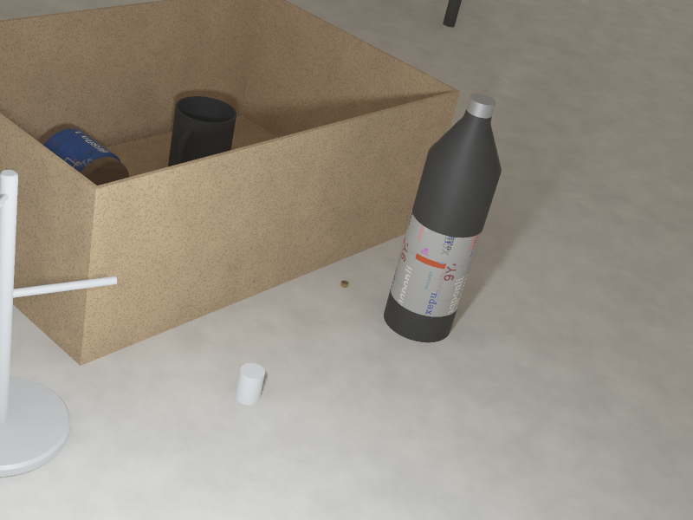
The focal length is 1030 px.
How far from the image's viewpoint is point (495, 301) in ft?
4.59

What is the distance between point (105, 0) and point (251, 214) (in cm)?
102.9

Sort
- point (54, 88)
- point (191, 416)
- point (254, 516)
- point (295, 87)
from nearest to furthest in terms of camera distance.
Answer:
point (254, 516), point (191, 416), point (54, 88), point (295, 87)

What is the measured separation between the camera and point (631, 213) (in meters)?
1.72

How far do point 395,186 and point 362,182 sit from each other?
82 mm

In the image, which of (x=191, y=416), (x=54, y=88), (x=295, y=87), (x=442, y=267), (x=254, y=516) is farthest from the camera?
(x=295, y=87)

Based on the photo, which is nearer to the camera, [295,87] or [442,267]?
[442,267]

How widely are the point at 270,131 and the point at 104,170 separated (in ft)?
1.36

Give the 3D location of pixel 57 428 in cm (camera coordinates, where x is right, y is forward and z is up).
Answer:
(-28.2, 100.8, -16.5)

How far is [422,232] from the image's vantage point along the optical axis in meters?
1.21

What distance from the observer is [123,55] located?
4.819 feet

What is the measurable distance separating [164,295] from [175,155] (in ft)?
1.08

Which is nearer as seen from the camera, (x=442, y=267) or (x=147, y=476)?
(x=147, y=476)

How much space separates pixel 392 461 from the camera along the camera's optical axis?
3.571 ft

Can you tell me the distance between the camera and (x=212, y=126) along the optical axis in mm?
1443

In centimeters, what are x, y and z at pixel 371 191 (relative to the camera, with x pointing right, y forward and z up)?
(3.3, 137.7, 9.1)

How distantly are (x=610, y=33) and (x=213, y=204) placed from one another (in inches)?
67.49

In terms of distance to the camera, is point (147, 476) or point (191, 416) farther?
point (191, 416)

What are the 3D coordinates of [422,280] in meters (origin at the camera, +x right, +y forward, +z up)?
(0.091, 1.238, -0.024)

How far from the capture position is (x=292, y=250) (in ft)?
4.29

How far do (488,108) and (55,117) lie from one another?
63.1 cm

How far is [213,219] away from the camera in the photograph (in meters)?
1.16

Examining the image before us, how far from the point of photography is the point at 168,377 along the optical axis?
1128mm
